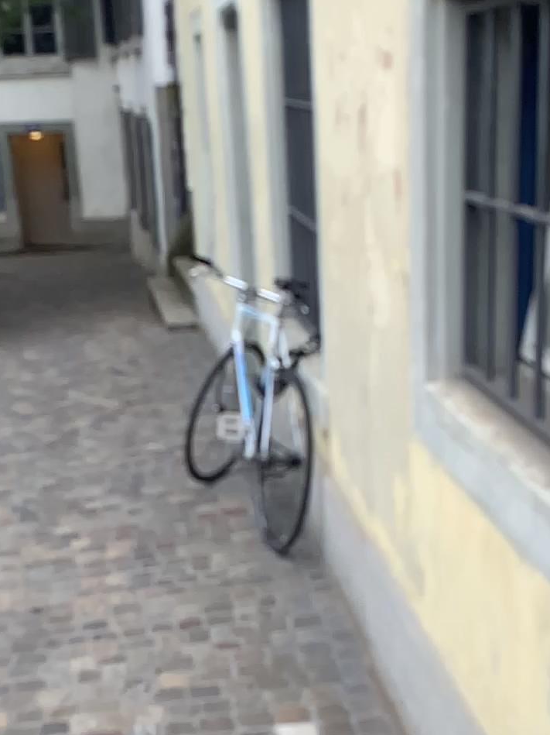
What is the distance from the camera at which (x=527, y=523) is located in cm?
201

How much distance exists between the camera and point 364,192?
3.61 m

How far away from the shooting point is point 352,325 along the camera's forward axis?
12.4 feet

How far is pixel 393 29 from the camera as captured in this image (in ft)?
9.56

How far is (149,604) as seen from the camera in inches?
158

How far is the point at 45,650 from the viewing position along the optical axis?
371 centimetres

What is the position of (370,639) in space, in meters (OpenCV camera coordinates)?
(0.28, 0.80, 3.53)

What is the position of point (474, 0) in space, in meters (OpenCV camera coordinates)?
(0.36, -0.67, 2.26)

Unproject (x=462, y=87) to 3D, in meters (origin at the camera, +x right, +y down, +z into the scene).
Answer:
(0.36, -0.53, 2.36)

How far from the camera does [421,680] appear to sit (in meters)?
2.81

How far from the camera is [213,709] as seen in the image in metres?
3.23

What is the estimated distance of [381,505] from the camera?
11.2ft
